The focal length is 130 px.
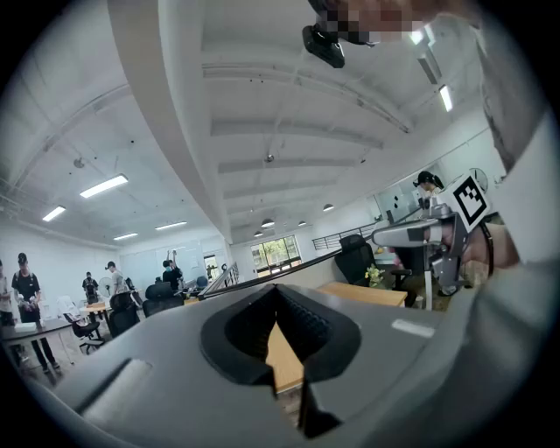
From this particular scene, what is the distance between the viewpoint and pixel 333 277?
1384 millimetres

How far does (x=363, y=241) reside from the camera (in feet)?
4.644

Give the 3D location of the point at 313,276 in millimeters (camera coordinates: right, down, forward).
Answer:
(395, 606, 1331)

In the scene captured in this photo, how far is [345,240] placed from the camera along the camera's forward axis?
1428mm

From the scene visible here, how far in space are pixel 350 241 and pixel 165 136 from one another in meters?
1.991

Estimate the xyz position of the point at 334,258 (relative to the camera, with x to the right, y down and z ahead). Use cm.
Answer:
(66.3, 43.4, 141.3)

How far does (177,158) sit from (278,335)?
1.540 meters

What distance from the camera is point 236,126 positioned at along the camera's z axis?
225.1 cm

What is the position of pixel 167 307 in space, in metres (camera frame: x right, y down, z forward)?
(-1.182, 0.939, 1.023)

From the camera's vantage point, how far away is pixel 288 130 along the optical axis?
105.18 inches

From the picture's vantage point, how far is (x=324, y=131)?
116.35 inches

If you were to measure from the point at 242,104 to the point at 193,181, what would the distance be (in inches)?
70.67

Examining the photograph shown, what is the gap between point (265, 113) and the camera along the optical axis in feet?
7.213

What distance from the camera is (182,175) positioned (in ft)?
3.769

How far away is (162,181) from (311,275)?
4357 millimetres

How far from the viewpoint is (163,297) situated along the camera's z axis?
1.051 meters
